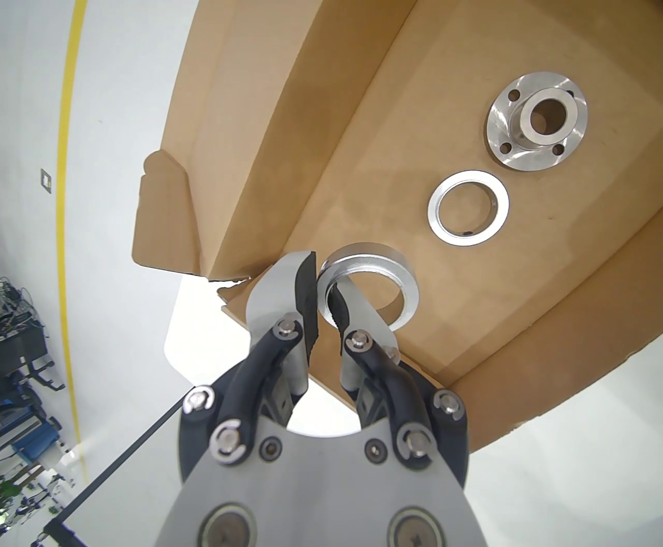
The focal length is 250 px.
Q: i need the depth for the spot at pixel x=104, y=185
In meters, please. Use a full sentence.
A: The spot at pixel x=104, y=185 has a depth from the camera of 1.274 m.
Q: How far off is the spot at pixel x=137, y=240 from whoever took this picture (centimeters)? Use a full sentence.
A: The spot at pixel x=137, y=240 appears at a camera distance of 20.6 cm.
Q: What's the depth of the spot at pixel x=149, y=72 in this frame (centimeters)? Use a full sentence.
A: In camera coordinates, the spot at pixel x=149, y=72 has a depth of 96.4 cm.
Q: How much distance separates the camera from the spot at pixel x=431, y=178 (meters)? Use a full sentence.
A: From the viewpoint of this photo, the spot at pixel x=431, y=178 is 0.173 m away.
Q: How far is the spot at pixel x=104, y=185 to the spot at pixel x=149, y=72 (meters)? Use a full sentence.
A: The straight-line distance between the spot at pixel x=104, y=185 and the spot at pixel x=149, y=72 is 0.658 m.
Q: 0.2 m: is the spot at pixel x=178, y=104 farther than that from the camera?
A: Yes
